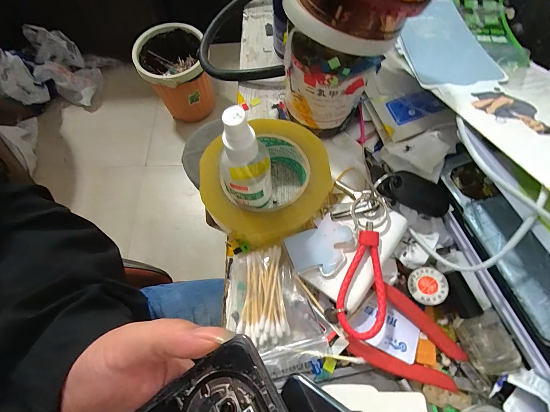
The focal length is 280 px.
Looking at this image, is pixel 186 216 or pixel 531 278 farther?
pixel 186 216

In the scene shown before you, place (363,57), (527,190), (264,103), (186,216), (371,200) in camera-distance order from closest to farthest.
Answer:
(527,190) → (363,57) → (371,200) → (264,103) → (186,216)

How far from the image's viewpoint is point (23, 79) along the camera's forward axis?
1.15 m

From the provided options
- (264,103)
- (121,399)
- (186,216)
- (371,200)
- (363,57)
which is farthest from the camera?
(186,216)

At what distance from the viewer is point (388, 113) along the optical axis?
29.7cm

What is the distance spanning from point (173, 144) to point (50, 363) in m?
1.08

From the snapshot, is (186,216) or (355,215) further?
(186,216)

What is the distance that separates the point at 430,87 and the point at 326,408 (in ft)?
0.88

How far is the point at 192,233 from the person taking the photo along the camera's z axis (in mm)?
1078

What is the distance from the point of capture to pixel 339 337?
0.23 meters

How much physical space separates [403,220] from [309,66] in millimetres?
157

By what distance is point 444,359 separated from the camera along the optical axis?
9.02 inches

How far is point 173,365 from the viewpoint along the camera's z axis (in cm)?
17.0

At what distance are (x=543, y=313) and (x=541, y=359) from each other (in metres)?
0.03

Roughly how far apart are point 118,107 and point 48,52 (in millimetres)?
307

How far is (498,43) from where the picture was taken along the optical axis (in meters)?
0.30

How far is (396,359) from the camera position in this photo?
0.729 feet

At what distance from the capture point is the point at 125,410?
16.4cm

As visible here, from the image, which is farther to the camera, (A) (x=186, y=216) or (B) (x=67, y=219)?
(A) (x=186, y=216)

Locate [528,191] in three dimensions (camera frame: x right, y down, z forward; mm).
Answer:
(174, -10, 189)

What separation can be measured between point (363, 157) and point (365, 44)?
0.378ft

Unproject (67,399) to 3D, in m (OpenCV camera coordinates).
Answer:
(-0.119, 0.111, 0.158)

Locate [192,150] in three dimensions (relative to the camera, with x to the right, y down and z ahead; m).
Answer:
(-0.243, -0.166, 0.821)
